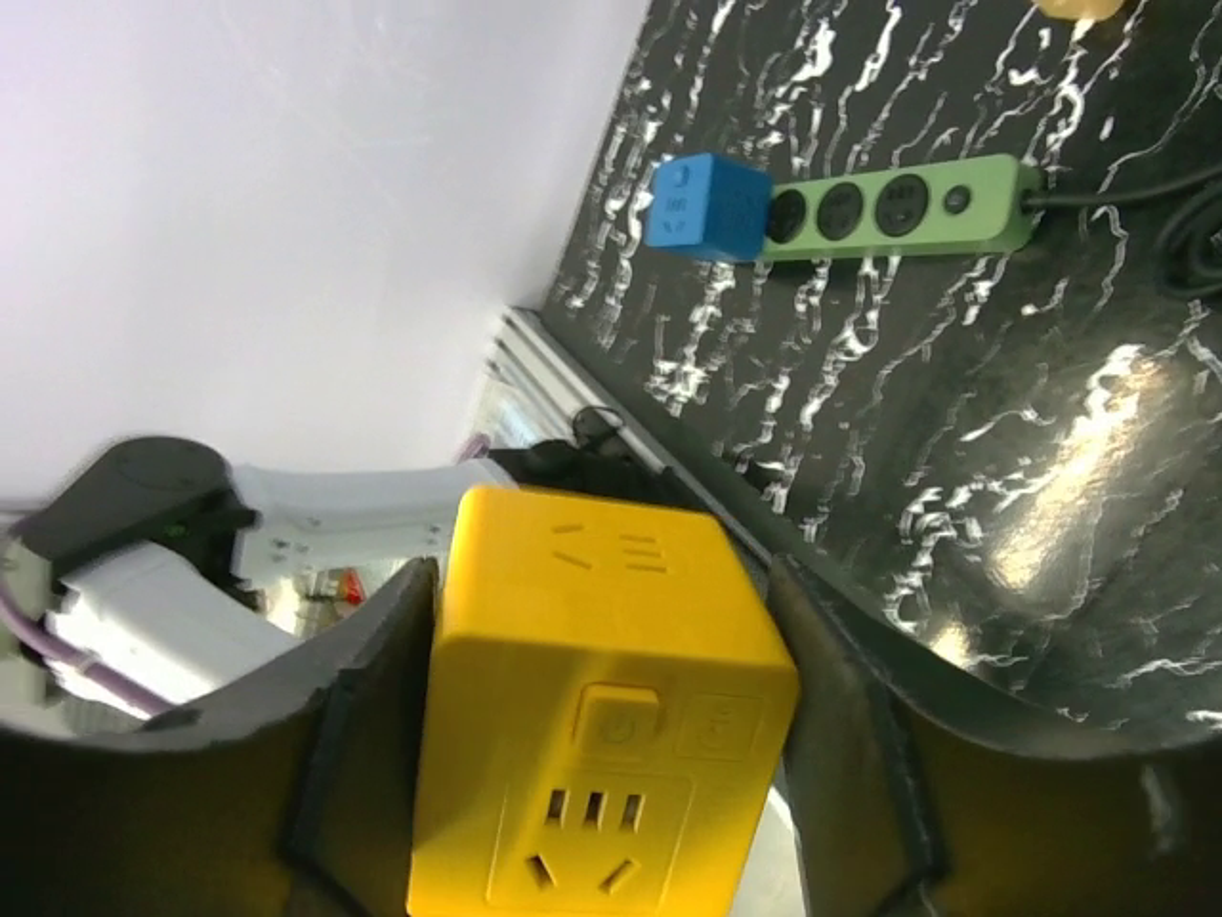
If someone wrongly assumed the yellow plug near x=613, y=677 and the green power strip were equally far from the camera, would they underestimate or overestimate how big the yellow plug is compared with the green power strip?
Overestimate.
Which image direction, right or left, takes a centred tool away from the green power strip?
Left.
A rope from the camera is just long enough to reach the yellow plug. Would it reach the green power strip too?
No.
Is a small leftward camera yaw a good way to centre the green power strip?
No.
